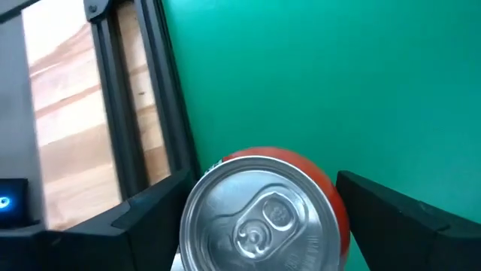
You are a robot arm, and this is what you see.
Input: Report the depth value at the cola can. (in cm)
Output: 8.0 cm, roughly.
